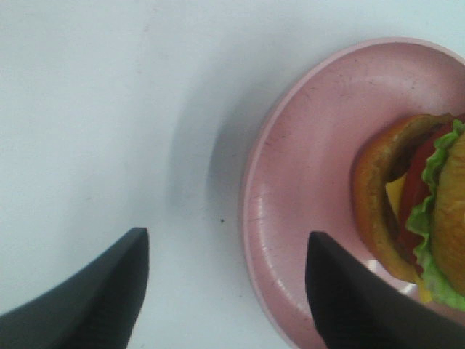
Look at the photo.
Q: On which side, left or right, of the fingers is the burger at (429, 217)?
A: right
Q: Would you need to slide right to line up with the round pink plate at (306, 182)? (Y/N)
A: Y
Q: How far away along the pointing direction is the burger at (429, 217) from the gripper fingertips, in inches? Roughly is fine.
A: ~2in
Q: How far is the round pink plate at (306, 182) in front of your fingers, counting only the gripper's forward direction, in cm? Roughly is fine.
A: ~9cm
